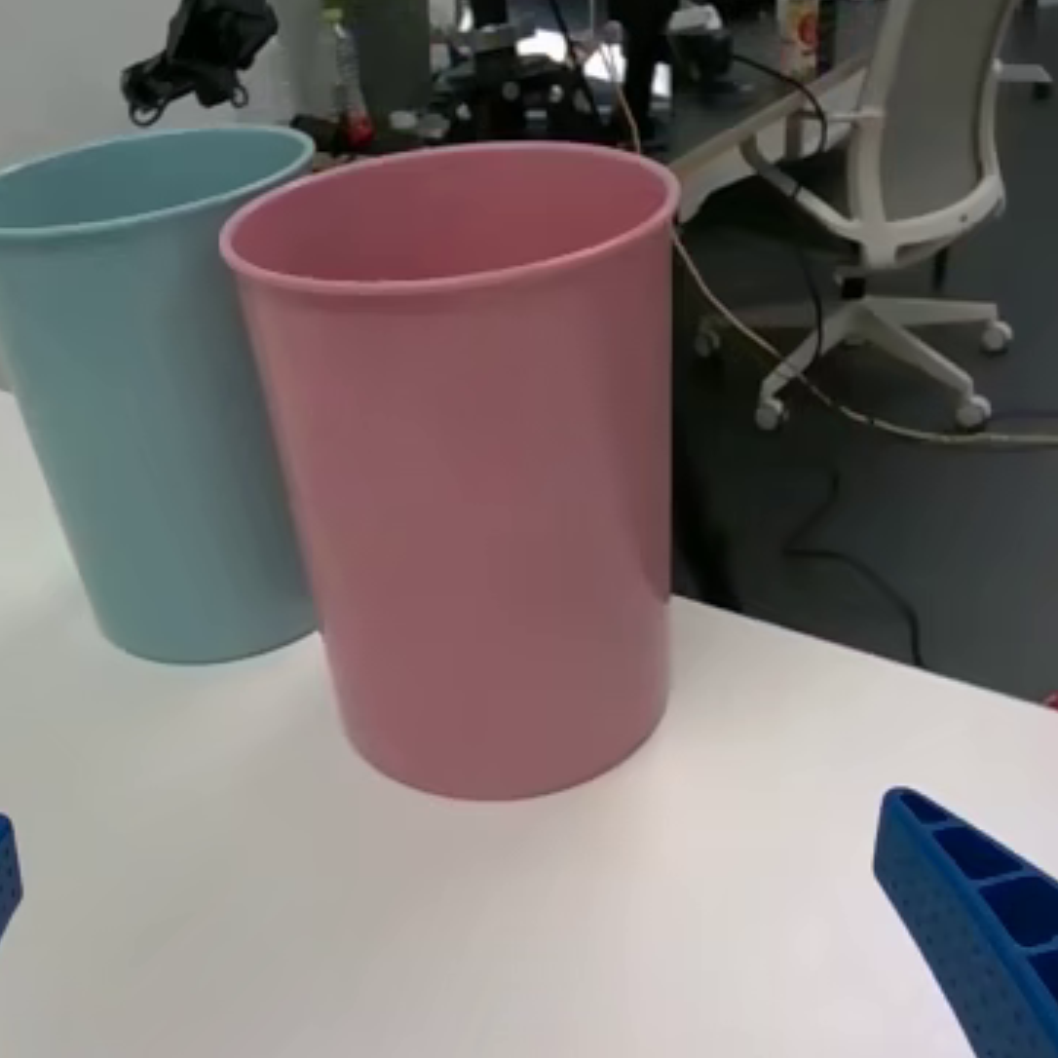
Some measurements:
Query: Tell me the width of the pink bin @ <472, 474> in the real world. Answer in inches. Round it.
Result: 6 in.
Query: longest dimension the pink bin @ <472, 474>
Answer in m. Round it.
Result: 0.27 m.
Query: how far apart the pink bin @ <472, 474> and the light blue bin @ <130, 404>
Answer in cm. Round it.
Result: 18 cm.
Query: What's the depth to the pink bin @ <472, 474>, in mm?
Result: 380 mm.
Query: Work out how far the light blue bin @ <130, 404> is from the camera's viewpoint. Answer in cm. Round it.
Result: 49 cm.
